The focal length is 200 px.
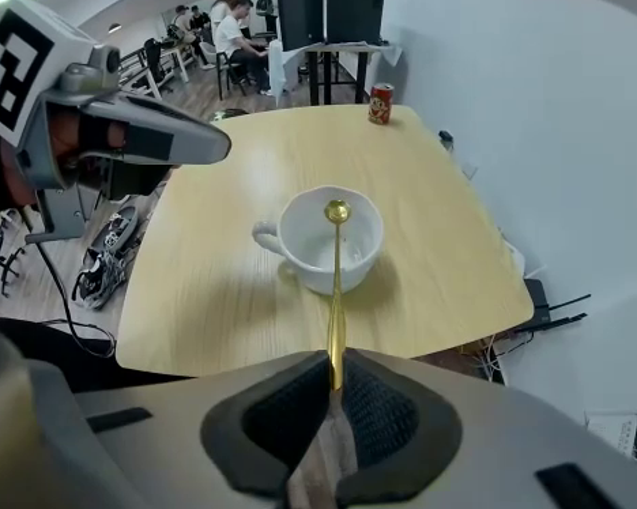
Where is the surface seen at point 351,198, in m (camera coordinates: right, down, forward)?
(0.034, -0.059, 0.208)

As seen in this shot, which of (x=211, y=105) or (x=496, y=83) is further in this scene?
(x=211, y=105)

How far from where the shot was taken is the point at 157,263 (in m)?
0.283

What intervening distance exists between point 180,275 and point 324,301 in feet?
0.687

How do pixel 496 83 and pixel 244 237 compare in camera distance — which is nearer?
pixel 244 237

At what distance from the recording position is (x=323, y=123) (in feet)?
1.427

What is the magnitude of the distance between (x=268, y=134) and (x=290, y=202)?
12.89 inches

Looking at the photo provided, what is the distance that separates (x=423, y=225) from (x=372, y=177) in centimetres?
12.4

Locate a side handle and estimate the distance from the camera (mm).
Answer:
[263, 232], 214 mm

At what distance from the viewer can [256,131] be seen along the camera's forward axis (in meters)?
0.438

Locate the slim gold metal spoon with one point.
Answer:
(336, 286)

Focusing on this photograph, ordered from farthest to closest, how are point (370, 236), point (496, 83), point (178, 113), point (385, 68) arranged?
1. point (385, 68)
2. point (496, 83)
3. point (370, 236)
4. point (178, 113)

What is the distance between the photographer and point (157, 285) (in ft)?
0.873

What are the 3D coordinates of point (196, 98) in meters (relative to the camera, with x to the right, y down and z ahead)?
(-1.899, -2.311, 2.441)

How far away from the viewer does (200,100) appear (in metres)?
2.385

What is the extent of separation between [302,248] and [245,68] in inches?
117.22

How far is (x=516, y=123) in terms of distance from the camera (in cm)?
50.6

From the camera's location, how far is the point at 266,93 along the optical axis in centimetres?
216.0

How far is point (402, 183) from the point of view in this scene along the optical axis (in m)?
0.325
